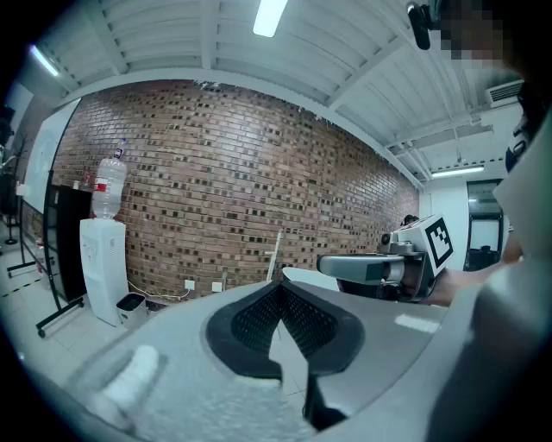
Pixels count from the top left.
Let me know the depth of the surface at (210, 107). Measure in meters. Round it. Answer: The camera is 1.0 metres from the surface at (210, 107).
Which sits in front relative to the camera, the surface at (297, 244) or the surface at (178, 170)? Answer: That would be the surface at (178, 170).
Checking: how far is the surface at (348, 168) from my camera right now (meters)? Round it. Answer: Its depth is about 1.5 metres.
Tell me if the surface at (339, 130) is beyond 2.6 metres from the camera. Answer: No.
